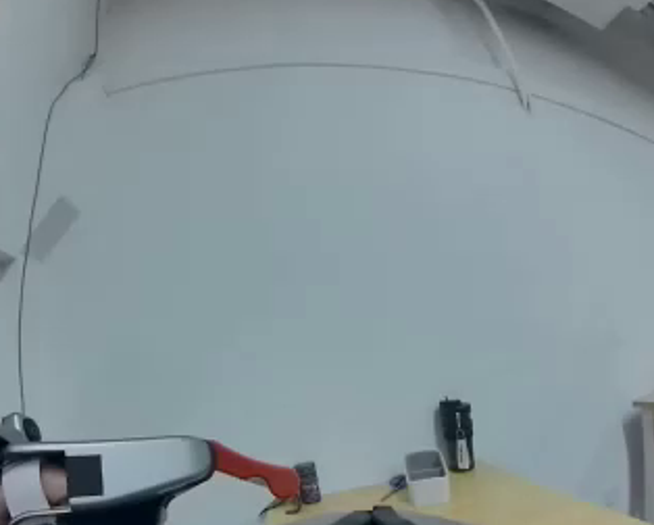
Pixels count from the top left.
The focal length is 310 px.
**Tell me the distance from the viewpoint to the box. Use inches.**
21.8in

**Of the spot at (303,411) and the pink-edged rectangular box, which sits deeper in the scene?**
Not in frame

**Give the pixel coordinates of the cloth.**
Cloth not visible

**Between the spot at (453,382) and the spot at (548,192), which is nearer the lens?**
The spot at (453,382)

